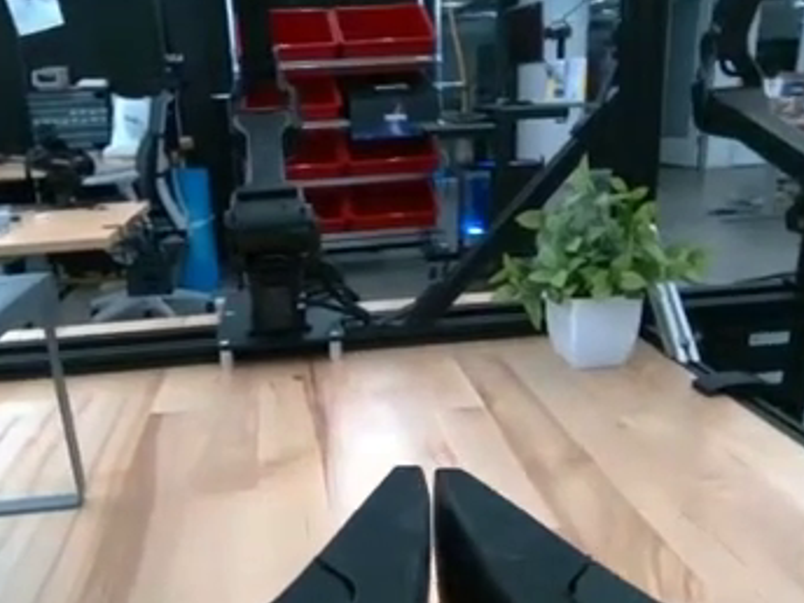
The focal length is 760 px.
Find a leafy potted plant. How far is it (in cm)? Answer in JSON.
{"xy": [604, 260], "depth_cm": 63.2}
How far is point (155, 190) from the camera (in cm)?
364.6
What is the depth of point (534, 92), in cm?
407.9
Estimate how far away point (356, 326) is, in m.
0.76
